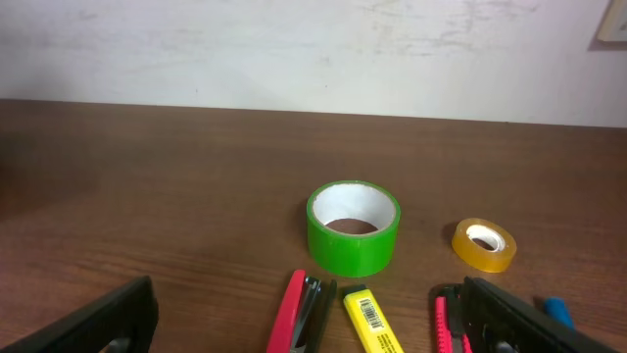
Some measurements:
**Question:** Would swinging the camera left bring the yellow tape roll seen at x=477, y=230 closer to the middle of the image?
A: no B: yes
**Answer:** A

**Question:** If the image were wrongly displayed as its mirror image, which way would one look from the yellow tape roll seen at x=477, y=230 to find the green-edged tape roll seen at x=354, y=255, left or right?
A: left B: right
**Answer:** B

